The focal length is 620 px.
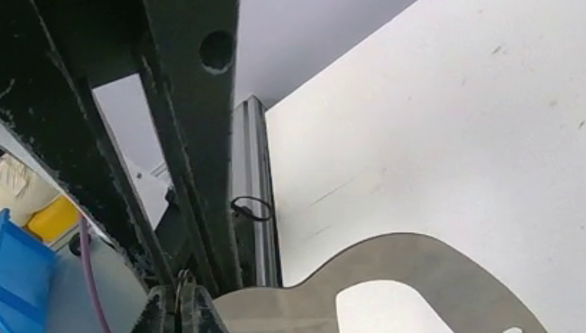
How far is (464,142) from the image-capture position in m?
0.550

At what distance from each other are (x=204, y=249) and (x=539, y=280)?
13.26 inches

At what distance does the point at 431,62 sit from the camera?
2.116 ft

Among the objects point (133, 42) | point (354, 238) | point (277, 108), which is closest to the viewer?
point (133, 42)

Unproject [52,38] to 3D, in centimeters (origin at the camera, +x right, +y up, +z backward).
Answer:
(-4.5, 2.4, -11.3)

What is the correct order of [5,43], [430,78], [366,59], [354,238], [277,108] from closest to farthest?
[5,43]
[354,238]
[430,78]
[366,59]
[277,108]

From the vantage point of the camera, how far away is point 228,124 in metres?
0.135

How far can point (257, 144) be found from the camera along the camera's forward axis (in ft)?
2.471

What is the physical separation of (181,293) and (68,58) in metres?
0.055

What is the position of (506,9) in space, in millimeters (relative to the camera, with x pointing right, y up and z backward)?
(192, 142, -625)

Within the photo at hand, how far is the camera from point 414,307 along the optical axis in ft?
1.554

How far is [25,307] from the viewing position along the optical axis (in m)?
0.831

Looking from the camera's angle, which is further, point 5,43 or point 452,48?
point 452,48

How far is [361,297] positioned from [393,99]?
0.223 m

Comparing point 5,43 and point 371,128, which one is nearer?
point 5,43

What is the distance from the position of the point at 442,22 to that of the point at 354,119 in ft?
0.428

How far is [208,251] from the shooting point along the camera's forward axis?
15.0cm

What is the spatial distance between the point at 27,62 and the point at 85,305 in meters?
0.757

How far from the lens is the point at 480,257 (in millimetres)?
468

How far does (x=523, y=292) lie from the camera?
430mm

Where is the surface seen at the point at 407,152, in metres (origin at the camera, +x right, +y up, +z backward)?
(0.100, 0.011, -0.588)

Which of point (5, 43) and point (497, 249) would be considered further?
point (497, 249)

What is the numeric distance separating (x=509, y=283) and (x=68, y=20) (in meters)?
0.389
